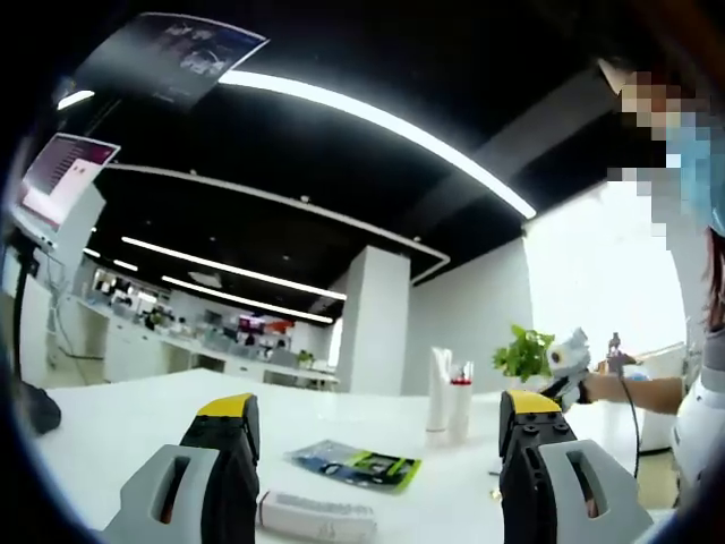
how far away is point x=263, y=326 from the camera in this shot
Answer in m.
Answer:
5.71 m
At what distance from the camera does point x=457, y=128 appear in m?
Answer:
1.89 m
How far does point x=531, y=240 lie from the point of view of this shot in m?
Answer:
2.62 m
